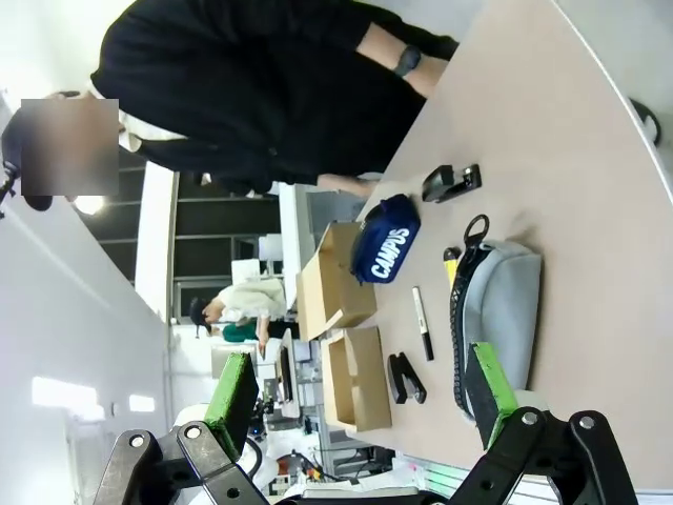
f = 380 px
Query: Which is the more faraway one, the spot at pixel (53, 257) or the spot at pixel (239, 83)?
Result: spot at pixel (53, 257)
Query: Estimate depth: the spot at pixel (7, 328). Use m.
Result: 1.55
Query: Pick the farther one: the spot at pixel (63, 284) or the spot at pixel (235, 206).
Result: spot at pixel (235, 206)
Query: I want to know how far the spot at pixel (443, 256) is from the camera. Use m.
Result: 0.57
Query: Camera-to-spot at pixel (433, 136) range, in m?
Result: 0.60
Query: Compute the norm of the vector from the spot at pixel (239, 83) to the spot at pixel (433, 136). Use m.
Result: 0.37
